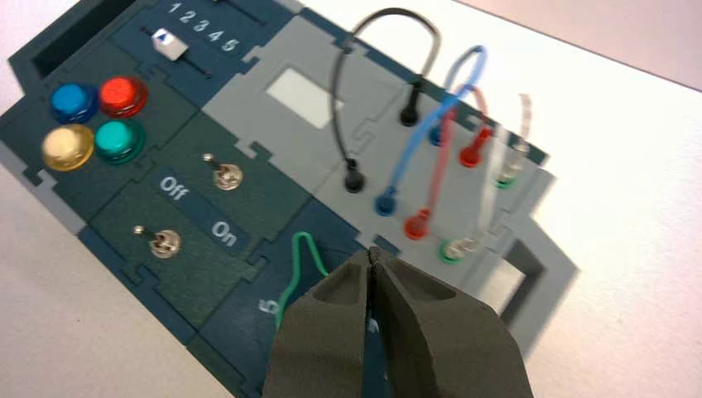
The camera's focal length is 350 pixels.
Camera distance of the knob at pixel <170, 45> (inches)? Reply in plain English.
Answer:
Roughly 9.3 inches from the viewpoint.
Camera distance of pixel <625, 94> (inches)? Reply in plain English.
Answer:
Roughly 12.5 inches from the viewpoint.
Camera distance of pixel <28, 361> (inches)? Reply in plain English.
Answer:
Roughly 10.8 inches from the viewpoint.
Camera distance of pixel <60, 264> (inches)? Reply in plain English.
Answer:
Roughly 11.6 inches from the viewpoint.
Camera distance of pixel <199, 244> (inches)? Reply in plain English.
Answer:
Roughly 8.2 inches from the viewpoint.
